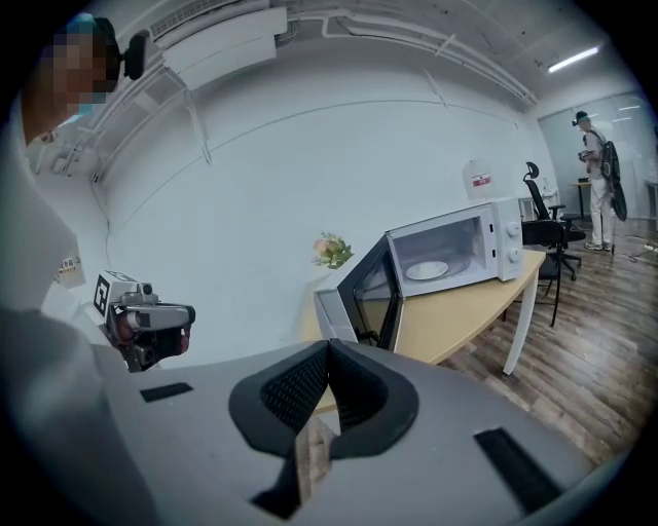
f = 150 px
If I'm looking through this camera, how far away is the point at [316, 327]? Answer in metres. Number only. 0.558
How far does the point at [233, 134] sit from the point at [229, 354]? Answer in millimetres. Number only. 2008
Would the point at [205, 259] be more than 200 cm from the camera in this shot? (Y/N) N
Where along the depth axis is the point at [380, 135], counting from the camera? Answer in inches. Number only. 43.9
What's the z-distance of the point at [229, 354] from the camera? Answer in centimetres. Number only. 113.8
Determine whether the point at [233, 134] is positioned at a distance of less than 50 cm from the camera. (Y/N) N
